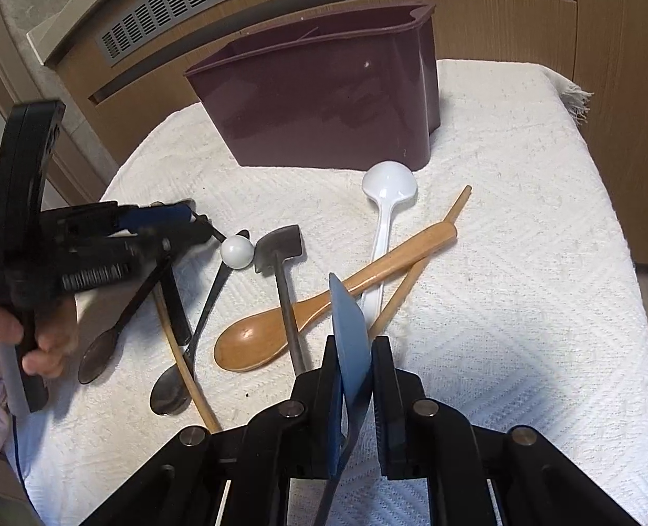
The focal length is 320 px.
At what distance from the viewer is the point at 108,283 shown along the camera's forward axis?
13.8cm

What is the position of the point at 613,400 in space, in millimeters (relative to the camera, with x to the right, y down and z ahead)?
(128, 64, 91)

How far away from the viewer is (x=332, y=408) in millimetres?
80

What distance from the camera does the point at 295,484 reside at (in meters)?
0.12

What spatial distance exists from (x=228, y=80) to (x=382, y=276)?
0.17 m

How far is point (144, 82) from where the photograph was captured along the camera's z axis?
0.46 meters

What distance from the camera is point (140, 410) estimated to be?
16.7 centimetres

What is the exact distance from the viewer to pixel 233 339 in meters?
0.17

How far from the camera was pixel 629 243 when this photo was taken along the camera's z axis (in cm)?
42.5

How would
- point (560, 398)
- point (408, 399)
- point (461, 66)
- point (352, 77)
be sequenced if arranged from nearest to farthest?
1. point (408, 399)
2. point (560, 398)
3. point (352, 77)
4. point (461, 66)

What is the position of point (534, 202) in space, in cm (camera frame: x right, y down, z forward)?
(12.9, -3.8, 16.6)

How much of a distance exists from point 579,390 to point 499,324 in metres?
0.05

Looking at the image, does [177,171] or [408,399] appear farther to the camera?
[177,171]

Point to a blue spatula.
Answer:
(348, 325)

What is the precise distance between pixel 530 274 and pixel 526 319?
2.6 centimetres

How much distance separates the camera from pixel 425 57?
6.27 inches

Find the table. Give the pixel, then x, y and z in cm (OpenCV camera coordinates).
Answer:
[516,273], at (9.9, 0.6, 14.5)

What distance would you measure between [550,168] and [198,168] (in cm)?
31.7

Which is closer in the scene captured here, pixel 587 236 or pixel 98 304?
pixel 587 236
